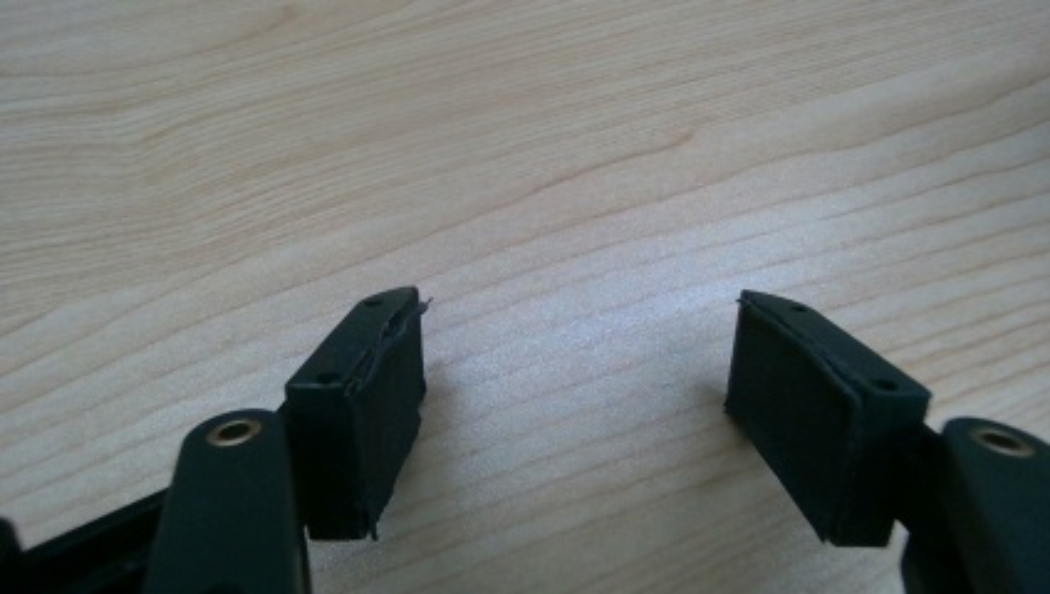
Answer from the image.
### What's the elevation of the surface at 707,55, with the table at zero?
0.0 centimetres

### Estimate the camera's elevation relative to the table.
10.3 centimetres

